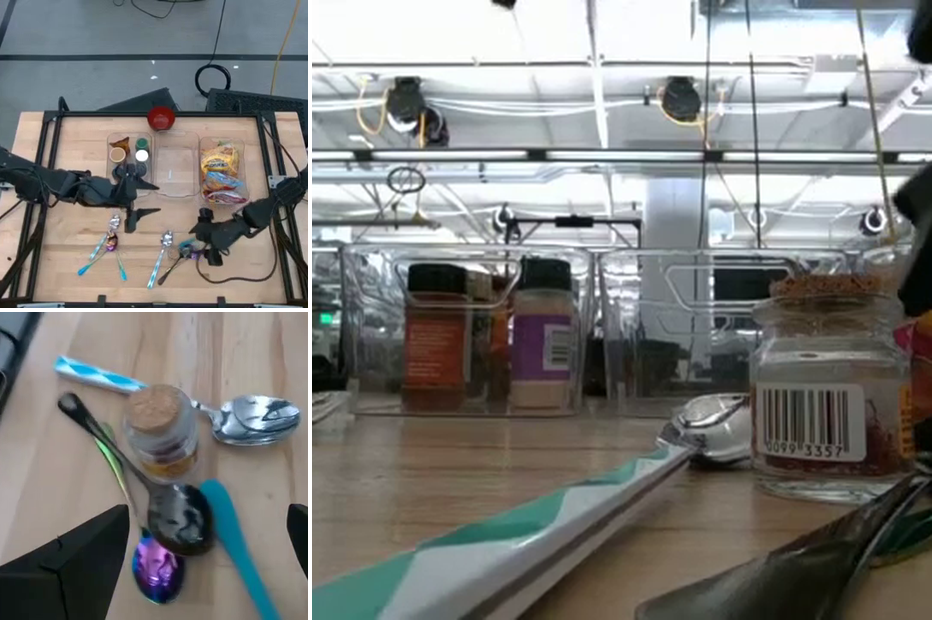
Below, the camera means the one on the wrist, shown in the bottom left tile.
[request] Forward gap along the tool axis between gripper tips and the spoons at [253, 416]? Answer in a sentence.
[reply] Along the gripper's pointing direction, the spoons at [253, 416] lie ahead of the fingertips by 76 millimeters.
[request] The little cork-topped jar at [161, 432]: how far above or below the gripper axis, as the wrist camera sees it? Answer in a sentence.
[reply] The vertical component of the little cork-topped jar at [161, 432]'s offset from the gripper axis, in the wrist image, is 24 millimeters up.
[request] What is the forward (approach-axis) distance from the jaw tips to the little cork-topped jar at [161, 432]? Answer in a sentence.
[reply] The forward offset of the little cork-topped jar at [161, 432] from the gripper's fingertips along the gripper's pointing direction is 39 millimeters.
[request] Which way is the spoons at [253, 416] from the gripper, left or right? Answer in a sentence.
[reply] To grasp the spoons at [253, 416], the jaws have to slide right.
[request] in gripper-cam coordinates, is the spoons at [253, 416] an up move or a down move? Answer in a sentence.
[reply] To be aimed dead at the spoons at [253, 416], I should move in my camera view up.
[request] How far sideways must you move the gripper to be aligned with the little cork-topped jar at [161, 432]? Answer in a sentence.
[reply] The TCP must translate sideways to align with the little cork-topped jar at [161, 432], by 21 millimeters left.
